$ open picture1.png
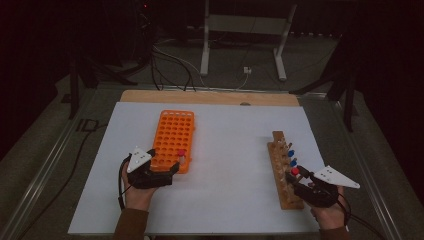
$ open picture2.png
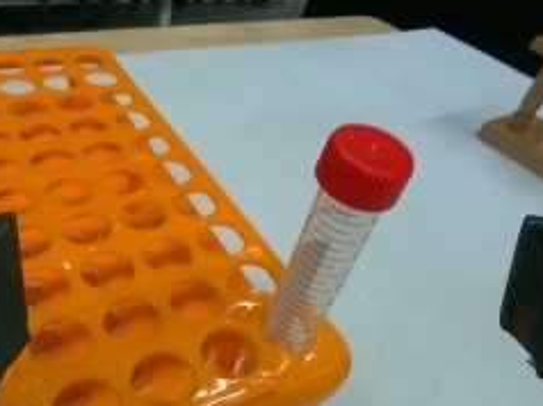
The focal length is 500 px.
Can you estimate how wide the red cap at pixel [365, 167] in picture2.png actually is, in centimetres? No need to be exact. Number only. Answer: 2
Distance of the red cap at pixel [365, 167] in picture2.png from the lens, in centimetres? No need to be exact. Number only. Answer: 11
